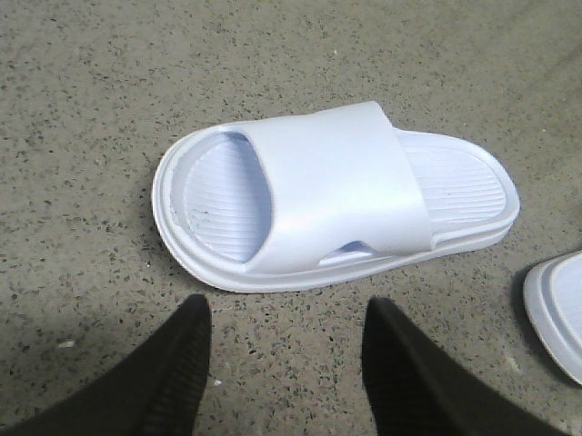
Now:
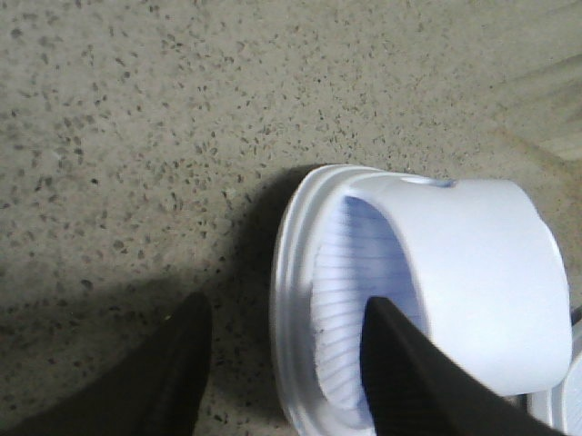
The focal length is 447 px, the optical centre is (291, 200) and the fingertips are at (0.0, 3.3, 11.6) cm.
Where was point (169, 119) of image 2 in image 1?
[99, 116]
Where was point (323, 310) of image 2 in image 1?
[209, 202]
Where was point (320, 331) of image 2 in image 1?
[203, 212]
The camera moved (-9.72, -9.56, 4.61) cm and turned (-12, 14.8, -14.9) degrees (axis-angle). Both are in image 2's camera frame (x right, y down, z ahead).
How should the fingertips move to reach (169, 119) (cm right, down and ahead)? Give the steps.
In image 1: (99, 116)
Lens distortion: small
With the camera's turn undone = (99, 116) rotated by (12, -14.8, 14.9) degrees = (-31, -88)
Disparity in y = -88 − 119 = -207 px
Pixels from centre = -88 − 200 = -288 px
Depth = (focal length × move down − pixels from centre × move ahead) ÷ disparity = (447 × (-9.56) − (-288) × 4.61) ÷ (-207) = (-4273.32 − (-1327.68)) ÷ (-207) = -2945.64 ÷ (-207) = 14.2 cm
Right of the camera = (x − centre x) × depth ÷ focal length = (169 − 291) × 14.2 ÷ 447 = -3.9 cm
Down from the camera = (y − centre y) × depth ÷ focal length = (119 − 200) × 14.2 ÷ 447 = -2.6 cm
Offset = (right, down, depth) − fingertips = (-3.9, -2.6, 14.2) − (0.0, 3.3, 11.6) = (-3.9, -5.9, 2.6) cm
Between the fingers? no
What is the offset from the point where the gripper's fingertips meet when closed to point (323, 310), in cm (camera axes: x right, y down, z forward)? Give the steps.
In image 1: (209, 202)
Lens distortion: small
With the camera's turn undone = (209, 202) rotated by (12, -14.8, 14.9) degrees = (93, 63)
Disparity in y = 63 − 310 = -247 px
Pixels from centre = 63 − 200 = -137 px
Depth = (focal length × move down − pixels from centre × move ahead) ÷ disparity = (447 × (-9.56) − (-137) × 4.61) ÷ (-247) = (-4273.32 − (-631.57)) ÷ (-247) = -3641.75 ÷ (-247) = 14.7 cm
Right of the camera = (x − centre x) × depth ÷ focal length = (323 − 291) × 14.7 ÷ 447 = 1.1 cm
Down from the camera = (y − centre y) × depth ÷ focal length = (310 − 200) × 14.7 ÷ 447 = 3.6 cm
Offset = (right, down, depth) − fingertips = (1.1, 3.6, 14.7) − (0.0, 3.3, 11.6) = (1.1, 0.3, 3.1) cm
Between the fingers? no
